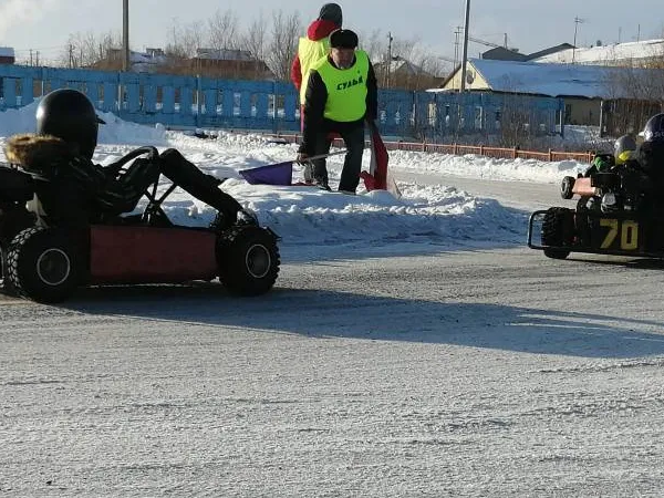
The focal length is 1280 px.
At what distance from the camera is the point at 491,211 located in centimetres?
1422

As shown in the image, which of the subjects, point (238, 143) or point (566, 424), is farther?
point (238, 143)

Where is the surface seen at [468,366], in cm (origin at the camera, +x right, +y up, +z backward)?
(64, -55, -602)

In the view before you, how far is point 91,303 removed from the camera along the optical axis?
296 inches

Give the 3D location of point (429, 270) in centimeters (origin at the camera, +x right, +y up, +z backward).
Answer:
(76, -17, -997)

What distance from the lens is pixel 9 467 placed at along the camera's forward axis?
13.5ft

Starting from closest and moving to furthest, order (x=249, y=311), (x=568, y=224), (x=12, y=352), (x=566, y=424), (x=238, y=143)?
(x=566, y=424)
(x=12, y=352)
(x=249, y=311)
(x=568, y=224)
(x=238, y=143)

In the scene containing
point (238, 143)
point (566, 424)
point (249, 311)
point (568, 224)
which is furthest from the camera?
point (238, 143)

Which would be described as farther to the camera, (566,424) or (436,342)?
(436,342)

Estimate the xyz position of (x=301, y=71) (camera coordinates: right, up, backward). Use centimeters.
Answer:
(-36, 210, -1520)

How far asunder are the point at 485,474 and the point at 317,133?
10559mm

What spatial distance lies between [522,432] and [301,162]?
32.7 feet

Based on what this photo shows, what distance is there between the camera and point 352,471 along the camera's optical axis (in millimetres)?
4191

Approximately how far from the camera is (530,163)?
94.0 ft

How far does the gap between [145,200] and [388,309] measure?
5860 mm

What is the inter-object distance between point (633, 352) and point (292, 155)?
75.8 feet

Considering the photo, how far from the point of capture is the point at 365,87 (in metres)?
14.6

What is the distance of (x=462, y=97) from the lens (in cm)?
5133

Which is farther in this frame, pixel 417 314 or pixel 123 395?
pixel 417 314

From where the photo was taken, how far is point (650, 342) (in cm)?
679

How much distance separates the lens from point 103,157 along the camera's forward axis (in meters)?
21.3

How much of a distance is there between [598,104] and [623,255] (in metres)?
63.8

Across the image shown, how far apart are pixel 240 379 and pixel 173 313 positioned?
1.84m
